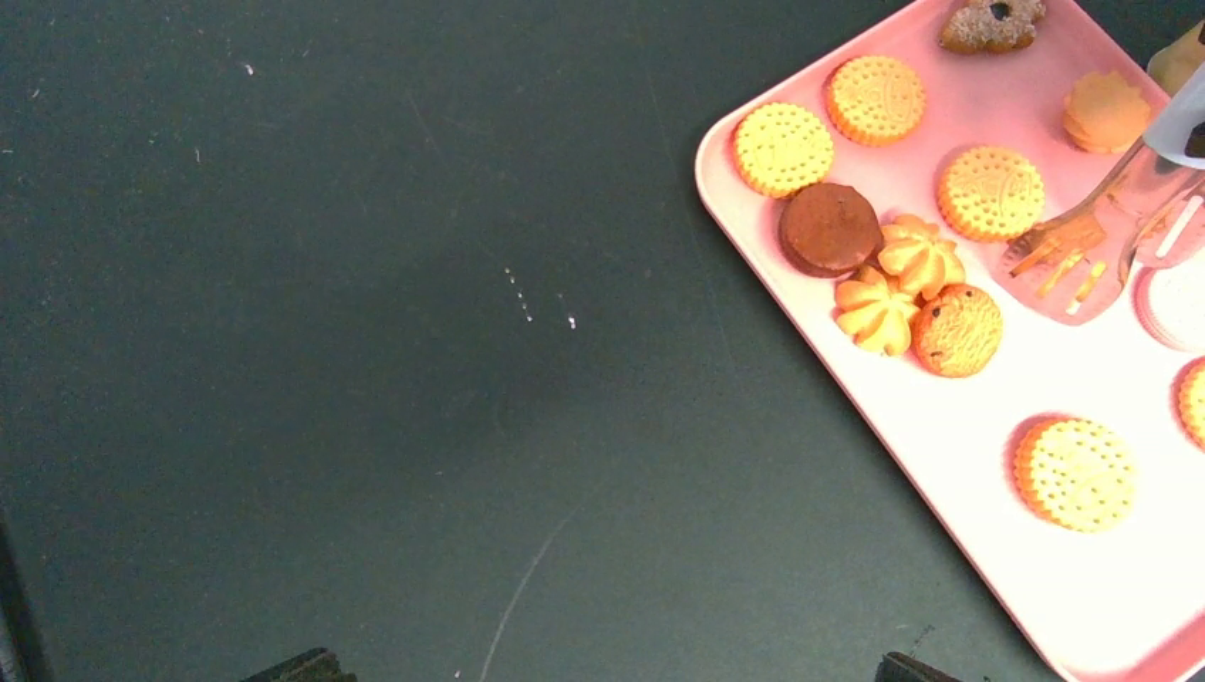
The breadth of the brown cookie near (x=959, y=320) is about 43 millimetres.
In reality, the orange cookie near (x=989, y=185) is 48 millimetres wide.
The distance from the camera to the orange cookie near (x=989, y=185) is 290 millimetres.
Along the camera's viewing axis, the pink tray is 260 millimetres out.
